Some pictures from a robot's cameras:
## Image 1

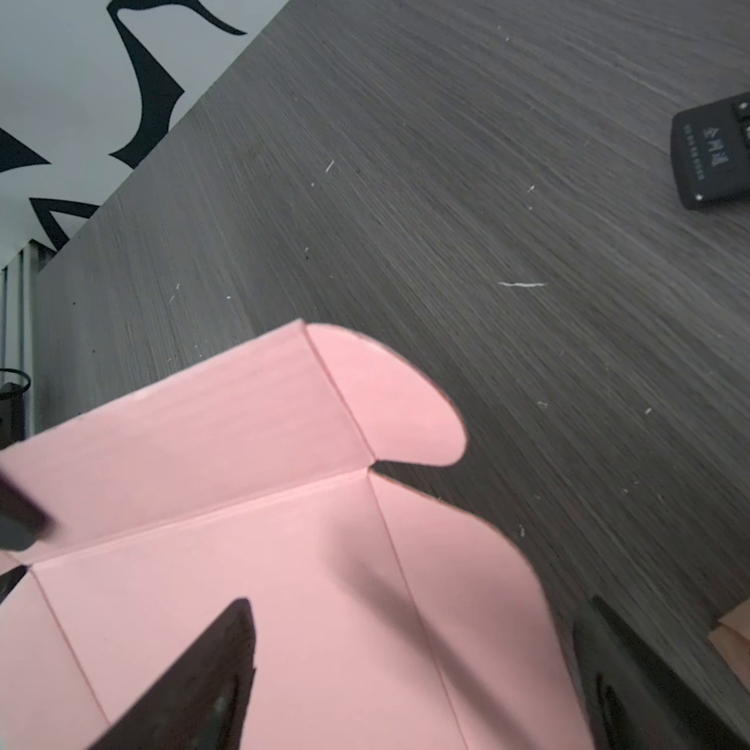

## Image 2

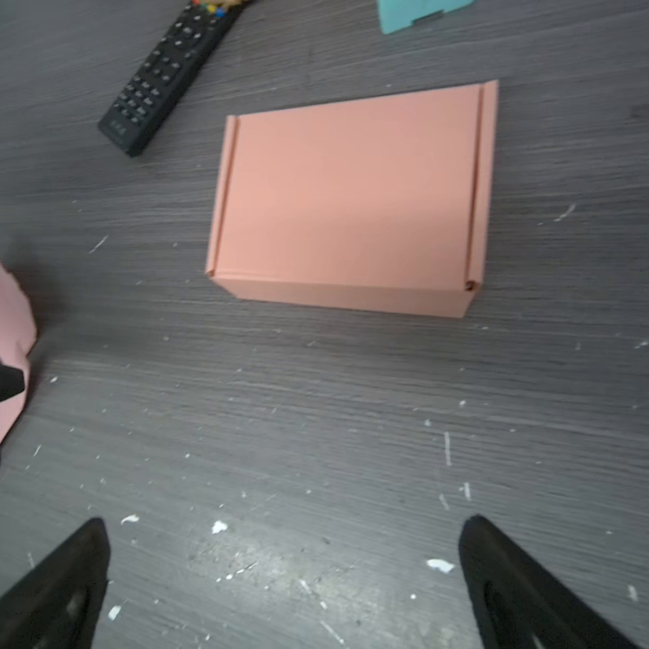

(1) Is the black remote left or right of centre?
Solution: left
